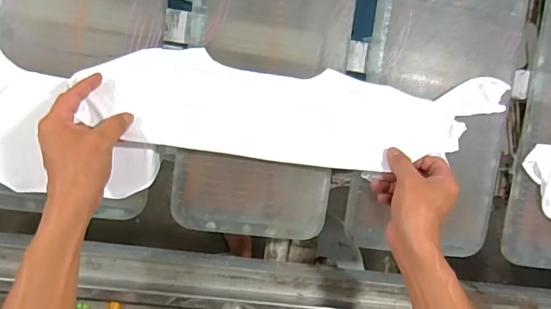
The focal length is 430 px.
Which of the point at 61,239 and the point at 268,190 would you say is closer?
the point at 61,239

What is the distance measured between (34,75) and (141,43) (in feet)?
0.427

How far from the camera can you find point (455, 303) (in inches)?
16.60

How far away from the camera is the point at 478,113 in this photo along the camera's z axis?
1.813 ft

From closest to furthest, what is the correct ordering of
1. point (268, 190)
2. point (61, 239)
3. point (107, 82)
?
point (61, 239), point (107, 82), point (268, 190)

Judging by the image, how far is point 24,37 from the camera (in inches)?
19.55

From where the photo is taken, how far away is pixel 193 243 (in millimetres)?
1084

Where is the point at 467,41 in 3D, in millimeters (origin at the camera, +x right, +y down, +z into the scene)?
(248, -146, 551)

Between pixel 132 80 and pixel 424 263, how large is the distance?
387 mm

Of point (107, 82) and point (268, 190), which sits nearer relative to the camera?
point (107, 82)

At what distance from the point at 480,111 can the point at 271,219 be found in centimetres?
30.5

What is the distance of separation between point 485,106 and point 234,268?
1.268 ft

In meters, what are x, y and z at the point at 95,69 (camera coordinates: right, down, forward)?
(-0.209, -0.099, 0.496)

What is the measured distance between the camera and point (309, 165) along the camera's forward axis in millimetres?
548

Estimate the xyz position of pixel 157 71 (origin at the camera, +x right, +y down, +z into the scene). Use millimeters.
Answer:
(-142, -100, 514)

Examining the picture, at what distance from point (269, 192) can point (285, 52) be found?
0.587ft

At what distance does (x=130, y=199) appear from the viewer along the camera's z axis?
0.530 m

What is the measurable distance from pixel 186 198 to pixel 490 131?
0.409m

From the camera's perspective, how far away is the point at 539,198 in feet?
1.895

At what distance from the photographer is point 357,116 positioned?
0.538 metres

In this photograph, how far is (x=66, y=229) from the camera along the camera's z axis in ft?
1.321

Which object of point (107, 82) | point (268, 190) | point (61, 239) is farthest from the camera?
point (268, 190)
